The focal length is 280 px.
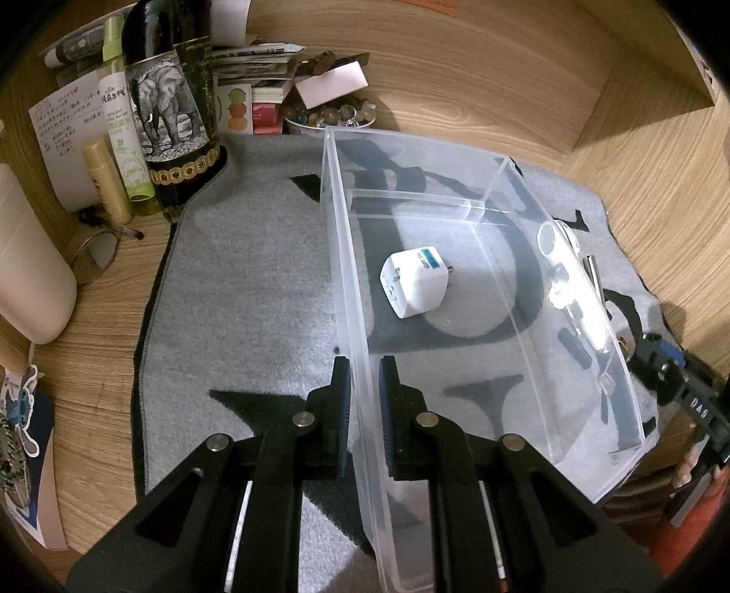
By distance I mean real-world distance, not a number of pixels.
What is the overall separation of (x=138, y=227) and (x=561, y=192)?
0.568m

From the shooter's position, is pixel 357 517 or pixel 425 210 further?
pixel 425 210

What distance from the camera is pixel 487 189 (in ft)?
0.776

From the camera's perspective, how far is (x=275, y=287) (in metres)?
0.184

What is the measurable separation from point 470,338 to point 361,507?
133 millimetres

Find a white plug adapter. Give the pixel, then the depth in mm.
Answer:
[414,281], 157 mm

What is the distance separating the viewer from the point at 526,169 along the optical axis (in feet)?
1.168

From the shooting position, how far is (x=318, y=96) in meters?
0.239

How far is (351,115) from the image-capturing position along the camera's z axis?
257mm

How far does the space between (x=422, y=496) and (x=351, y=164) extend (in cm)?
23.3

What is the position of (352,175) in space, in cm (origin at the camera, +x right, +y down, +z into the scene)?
(-1.0, -9.6, 21.2)

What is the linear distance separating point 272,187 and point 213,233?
71 mm

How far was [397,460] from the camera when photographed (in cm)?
6.3

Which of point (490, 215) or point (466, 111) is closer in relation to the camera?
point (490, 215)

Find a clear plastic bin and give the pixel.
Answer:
(340, 256)

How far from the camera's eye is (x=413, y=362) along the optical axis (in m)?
0.172

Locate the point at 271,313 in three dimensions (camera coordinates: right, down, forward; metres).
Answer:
(-0.061, 0.012, 0.174)

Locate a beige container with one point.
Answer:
[27, 274]

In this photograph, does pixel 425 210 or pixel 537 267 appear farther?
pixel 425 210

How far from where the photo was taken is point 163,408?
0.416 ft
